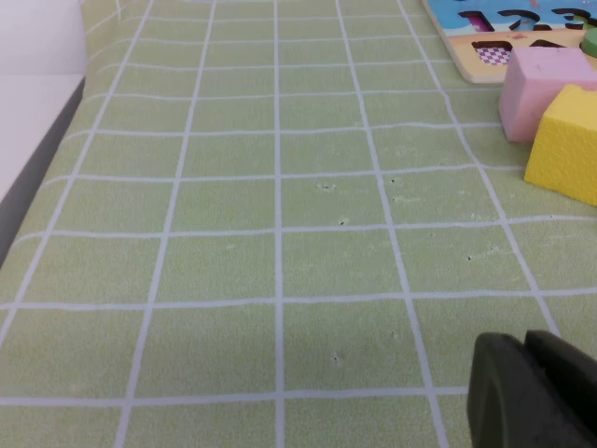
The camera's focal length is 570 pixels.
(1) Depth of the pink block from the viewer in meters? Just the number.
Solution: 0.284
(2) Estimate the camera's range to the spot at pixel (x=85, y=245). [meters] Just the number.
Solution: 0.246
(3) Can you tell how far the spot at pixel (x=365, y=119) is from the camera in meters? Just the number.
Solution: 0.327
(4) Find the yellow block and give the pixel.
Solution: (x=565, y=141)
